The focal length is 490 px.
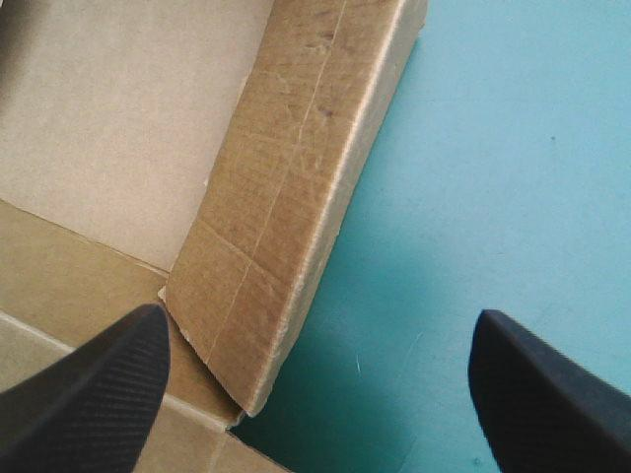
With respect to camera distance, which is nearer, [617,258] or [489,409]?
[489,409]

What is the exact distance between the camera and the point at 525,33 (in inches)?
10.34

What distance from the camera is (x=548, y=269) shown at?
0.255 m

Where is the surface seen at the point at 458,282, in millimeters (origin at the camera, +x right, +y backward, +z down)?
(77, -260, 37)

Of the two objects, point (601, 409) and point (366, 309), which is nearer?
point (601, 409)

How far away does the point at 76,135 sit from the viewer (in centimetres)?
28.4

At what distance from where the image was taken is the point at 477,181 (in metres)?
0.261

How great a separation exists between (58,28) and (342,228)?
8.03 inches

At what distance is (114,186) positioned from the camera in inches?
11.05

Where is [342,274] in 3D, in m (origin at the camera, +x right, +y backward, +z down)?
(0.015, -0.267, 0.033)

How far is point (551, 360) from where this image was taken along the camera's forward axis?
0.094 m

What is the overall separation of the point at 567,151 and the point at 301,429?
205 mm

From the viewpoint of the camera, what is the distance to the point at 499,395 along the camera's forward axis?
4.16 inches

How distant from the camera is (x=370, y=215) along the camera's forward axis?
0.875ft

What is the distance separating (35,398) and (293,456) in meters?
0.216

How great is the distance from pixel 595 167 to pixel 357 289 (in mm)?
139

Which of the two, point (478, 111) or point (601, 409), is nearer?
point (601, 409)
